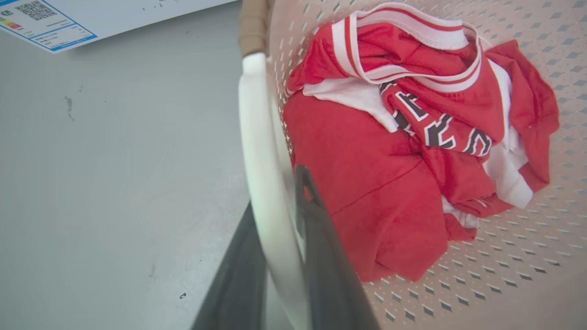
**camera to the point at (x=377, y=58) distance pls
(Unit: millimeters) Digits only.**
185

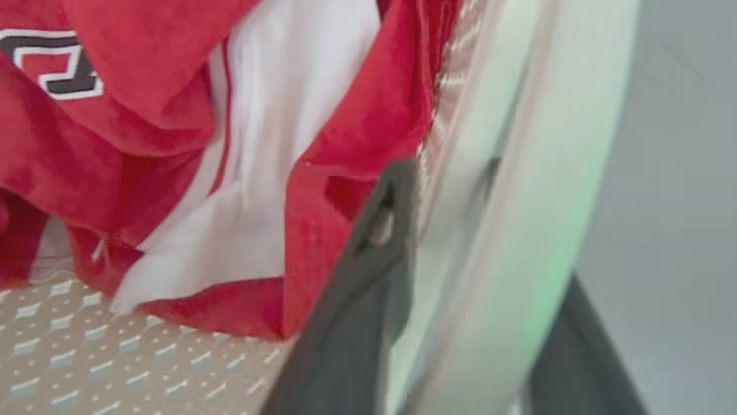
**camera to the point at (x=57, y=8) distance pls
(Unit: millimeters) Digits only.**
188

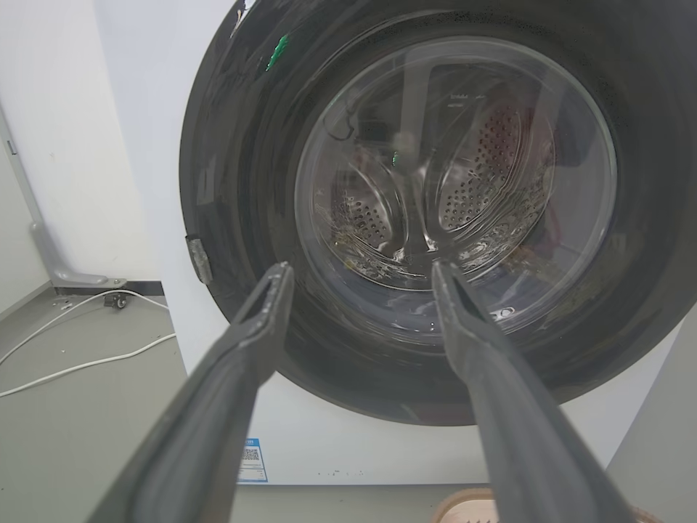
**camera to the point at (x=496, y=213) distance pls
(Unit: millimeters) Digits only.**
401

